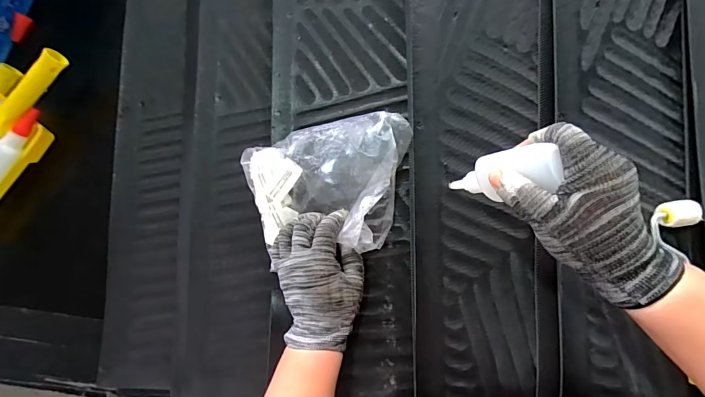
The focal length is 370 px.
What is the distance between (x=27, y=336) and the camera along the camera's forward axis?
499mm

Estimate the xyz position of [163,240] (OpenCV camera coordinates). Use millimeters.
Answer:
(-248, 55, 482)

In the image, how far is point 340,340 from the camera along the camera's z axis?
375mm

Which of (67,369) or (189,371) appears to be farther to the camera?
(67,369)

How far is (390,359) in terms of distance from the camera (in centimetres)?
39.9

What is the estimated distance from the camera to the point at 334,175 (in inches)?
15.12

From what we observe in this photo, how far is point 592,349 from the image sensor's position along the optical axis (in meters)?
0.36

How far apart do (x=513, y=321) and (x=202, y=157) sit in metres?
0.40

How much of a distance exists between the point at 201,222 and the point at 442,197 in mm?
291

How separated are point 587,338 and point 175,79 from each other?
56.4 centimetres

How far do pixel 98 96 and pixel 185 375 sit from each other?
39.6cm

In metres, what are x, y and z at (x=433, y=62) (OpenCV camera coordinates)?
(0.084, -0.142, 0.382)

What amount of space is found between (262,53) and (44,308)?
1.469 feet

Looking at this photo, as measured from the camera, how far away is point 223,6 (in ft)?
1.50

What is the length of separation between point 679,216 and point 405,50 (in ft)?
1.06

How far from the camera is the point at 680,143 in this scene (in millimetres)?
389

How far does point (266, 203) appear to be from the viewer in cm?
42.8

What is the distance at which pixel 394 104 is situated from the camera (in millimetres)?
405

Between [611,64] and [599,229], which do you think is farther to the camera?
[611,64]

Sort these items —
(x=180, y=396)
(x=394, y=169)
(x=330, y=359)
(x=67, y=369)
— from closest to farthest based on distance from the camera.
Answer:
(x=330, y=359), (x=394, y=169), (x=180, y=396), (x=67, y=369)

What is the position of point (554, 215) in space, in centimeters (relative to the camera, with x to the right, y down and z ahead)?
(14.8, 1.3, 26.9)

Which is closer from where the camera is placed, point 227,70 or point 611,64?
point 611,64

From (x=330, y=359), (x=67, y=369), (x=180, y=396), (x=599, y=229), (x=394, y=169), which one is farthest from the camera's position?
(x=67, y=369)
